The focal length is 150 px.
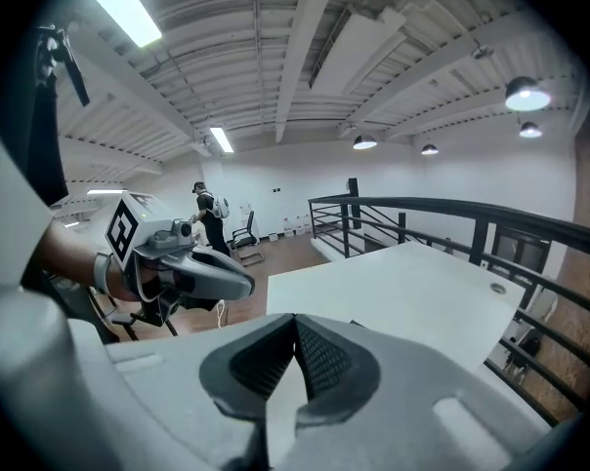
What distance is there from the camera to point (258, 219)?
402.5 cm

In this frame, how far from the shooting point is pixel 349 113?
2.914 m

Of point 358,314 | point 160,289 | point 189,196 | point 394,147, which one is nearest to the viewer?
point 160,289

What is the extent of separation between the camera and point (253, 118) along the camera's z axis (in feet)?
8.653

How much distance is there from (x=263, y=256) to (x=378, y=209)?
3.305 metres

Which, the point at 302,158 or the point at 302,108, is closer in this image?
the point at 302,108

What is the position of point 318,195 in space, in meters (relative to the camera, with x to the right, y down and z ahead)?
(0.687, -1.155, 4.135)

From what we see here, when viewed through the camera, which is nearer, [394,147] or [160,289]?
[160,289]

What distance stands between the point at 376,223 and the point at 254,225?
3.303m

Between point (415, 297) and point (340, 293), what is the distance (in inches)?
8.64

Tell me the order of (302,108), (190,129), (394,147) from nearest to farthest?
(190,129) → (302,108) → (394,147)

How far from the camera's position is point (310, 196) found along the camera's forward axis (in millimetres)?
4112

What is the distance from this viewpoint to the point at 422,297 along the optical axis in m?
0.310

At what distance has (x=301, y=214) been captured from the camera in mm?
4178

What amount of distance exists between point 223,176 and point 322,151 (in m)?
2.856

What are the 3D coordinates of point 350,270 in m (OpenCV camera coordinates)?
(0.213, 0.135, 0.537)

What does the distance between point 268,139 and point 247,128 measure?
757 millimetres

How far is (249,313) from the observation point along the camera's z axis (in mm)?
1511

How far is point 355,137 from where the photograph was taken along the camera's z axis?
3907 mm

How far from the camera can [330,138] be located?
3842 millimetres

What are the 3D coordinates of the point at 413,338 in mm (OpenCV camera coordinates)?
(246, 212, 214)

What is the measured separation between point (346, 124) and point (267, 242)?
386.6 centimetres

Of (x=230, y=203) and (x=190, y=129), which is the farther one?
(x=230, y=203)
